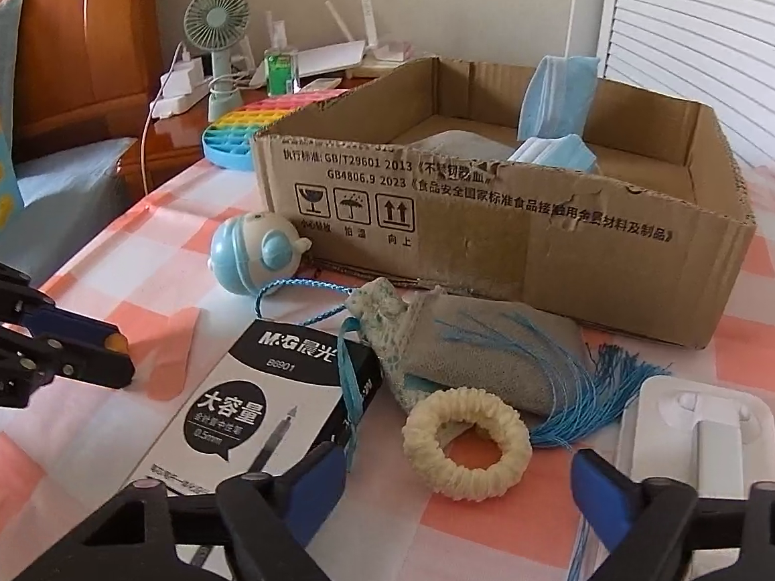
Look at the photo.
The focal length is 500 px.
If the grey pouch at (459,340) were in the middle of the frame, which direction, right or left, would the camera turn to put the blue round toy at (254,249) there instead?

Left.

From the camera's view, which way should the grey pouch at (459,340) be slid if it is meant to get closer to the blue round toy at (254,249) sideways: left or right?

Left.

